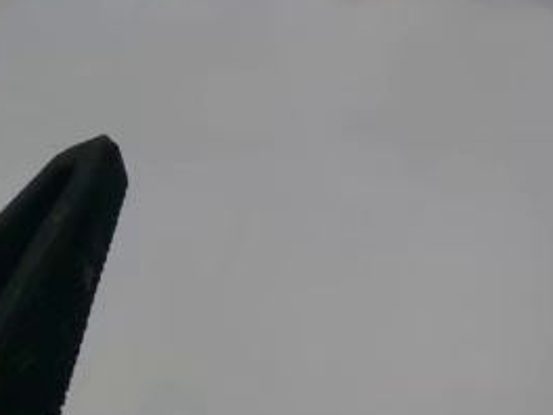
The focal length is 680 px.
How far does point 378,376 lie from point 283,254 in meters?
0.071

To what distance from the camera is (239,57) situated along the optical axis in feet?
1.360

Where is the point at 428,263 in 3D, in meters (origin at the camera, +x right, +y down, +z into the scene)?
(0.067, 0.024, 0.293)

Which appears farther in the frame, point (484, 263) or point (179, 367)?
point (484, 263)

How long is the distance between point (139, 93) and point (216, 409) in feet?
0.672

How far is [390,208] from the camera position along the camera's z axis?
31.8cm

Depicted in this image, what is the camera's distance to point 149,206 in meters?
0.325

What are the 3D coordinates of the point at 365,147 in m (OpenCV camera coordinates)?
(0.047, -0.031, 0.350)

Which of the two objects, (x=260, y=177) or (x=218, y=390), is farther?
(x=260, y=177)

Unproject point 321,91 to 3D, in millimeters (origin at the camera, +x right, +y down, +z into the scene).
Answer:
(26, -66, 387)

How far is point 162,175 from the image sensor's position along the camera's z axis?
0.339 meters

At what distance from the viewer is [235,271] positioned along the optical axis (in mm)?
294

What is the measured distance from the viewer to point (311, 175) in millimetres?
336

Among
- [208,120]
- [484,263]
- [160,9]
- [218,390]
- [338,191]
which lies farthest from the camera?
[160,9]

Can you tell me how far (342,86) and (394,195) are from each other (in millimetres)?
94

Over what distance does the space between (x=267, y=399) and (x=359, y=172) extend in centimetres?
13.0

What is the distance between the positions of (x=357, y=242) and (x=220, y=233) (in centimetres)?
6.1

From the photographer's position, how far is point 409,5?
454 mm

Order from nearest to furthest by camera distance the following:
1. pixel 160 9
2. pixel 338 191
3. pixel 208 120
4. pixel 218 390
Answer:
pixel 218 390 → pixel 338 191 → pixel 208 120 → pixel 160 9

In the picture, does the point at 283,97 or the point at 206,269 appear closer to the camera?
the point at 206,269

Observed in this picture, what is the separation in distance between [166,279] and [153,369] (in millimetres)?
43

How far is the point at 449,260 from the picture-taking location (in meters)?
0.293

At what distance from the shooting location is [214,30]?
0.438 m
